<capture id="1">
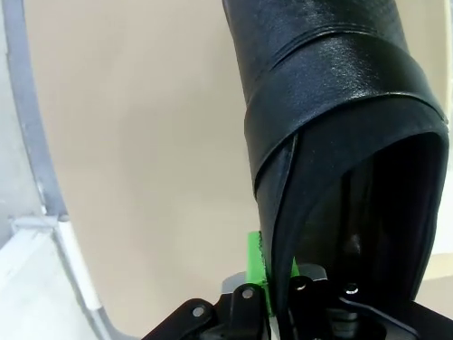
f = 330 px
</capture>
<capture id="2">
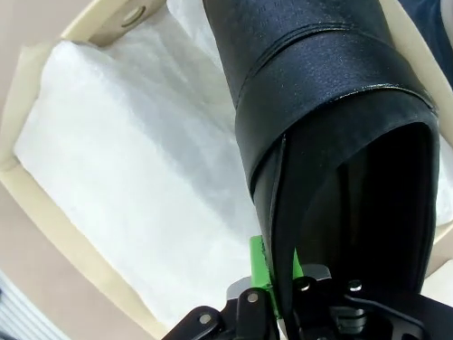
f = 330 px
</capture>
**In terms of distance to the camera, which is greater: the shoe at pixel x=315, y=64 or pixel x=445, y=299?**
Pixel x=445, y=299

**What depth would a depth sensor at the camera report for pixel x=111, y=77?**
218 millimetres

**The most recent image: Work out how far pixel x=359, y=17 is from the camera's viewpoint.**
99 millimetres

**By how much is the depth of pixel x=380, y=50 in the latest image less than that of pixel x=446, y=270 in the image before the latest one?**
296 millimetres

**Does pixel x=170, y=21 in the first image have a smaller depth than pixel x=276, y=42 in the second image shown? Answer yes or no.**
No

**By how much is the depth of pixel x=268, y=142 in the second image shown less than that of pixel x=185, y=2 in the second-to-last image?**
223 millimetres

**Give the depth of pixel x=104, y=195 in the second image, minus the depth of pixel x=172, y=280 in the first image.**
-160 millimetres

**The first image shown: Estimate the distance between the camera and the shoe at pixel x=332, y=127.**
84 millimetres

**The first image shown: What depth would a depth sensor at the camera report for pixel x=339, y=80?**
86 millimetres

